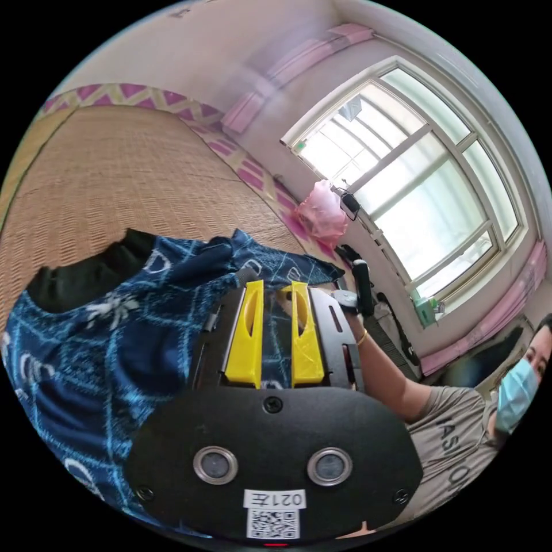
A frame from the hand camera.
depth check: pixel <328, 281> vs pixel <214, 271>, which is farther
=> Pixel <328, 281>
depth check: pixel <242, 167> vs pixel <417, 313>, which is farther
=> Pixel <417, 313>
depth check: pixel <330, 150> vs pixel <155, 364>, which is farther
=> Pixel <330, 150>
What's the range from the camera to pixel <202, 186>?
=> Approx. 56.3 centimetres
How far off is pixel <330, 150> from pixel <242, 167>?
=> Approx. 109.3 centimetres
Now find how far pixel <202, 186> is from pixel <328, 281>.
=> Approx. 73.9 centimetres
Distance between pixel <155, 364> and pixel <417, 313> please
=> Approx. 216.1 centimetres
